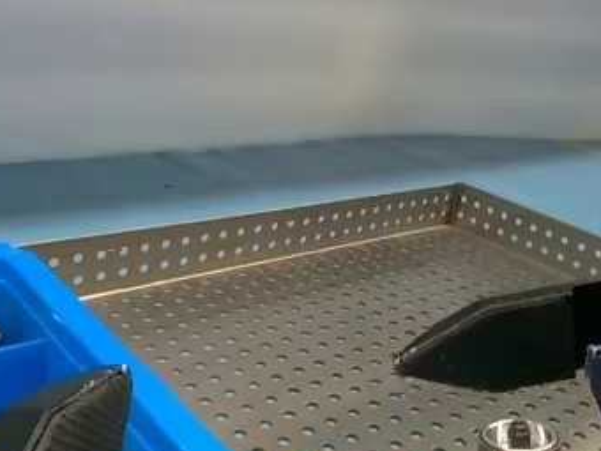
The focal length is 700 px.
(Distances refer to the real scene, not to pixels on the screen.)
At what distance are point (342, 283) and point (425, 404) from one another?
0.474ft

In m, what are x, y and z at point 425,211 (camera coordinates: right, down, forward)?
(0.109, -0.011, 0.612)

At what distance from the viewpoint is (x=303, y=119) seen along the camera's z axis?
822 millimetres

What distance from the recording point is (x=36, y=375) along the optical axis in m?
0.294

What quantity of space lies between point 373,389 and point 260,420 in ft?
0.224

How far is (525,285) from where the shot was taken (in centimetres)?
52.2

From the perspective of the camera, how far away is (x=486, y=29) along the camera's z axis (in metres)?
0.916

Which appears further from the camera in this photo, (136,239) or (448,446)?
(136,239)

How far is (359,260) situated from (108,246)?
194 mm

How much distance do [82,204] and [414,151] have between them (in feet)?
1.442

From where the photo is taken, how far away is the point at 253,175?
698 millimetres

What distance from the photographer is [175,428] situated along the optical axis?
0.221 meters

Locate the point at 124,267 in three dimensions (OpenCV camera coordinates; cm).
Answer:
(-11.0, 2.8, 43.4)

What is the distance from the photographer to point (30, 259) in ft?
1.091

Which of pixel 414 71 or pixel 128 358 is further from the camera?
pixel 414 71

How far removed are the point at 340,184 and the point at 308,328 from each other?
30.3cm

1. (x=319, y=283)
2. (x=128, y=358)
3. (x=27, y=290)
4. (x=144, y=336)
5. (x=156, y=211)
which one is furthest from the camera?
(x=156, y=211)

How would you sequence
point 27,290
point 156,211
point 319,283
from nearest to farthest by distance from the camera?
point 27,290 < point 319,283 < point 156,211

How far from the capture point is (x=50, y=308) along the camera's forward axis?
0.954 feet

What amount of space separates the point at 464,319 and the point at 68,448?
13.5 cm

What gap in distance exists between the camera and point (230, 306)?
43.4 centimetres

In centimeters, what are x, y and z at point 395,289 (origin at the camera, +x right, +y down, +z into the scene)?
(6.7, 4.6, 48.6)

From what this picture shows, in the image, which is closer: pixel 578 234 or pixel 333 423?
pixel 333 423
